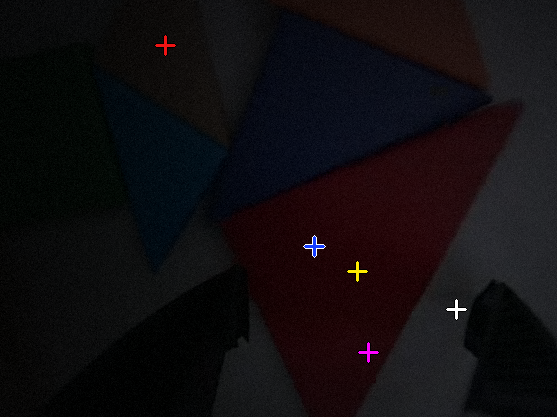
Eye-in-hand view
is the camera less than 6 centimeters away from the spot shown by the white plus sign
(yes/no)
no
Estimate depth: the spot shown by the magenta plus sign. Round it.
13 centimeters
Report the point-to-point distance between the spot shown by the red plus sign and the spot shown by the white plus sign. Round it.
10 centimeters
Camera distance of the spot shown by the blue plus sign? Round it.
12 centimeters
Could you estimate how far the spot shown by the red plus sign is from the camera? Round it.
11 centimeters
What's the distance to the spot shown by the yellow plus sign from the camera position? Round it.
12 centimeters
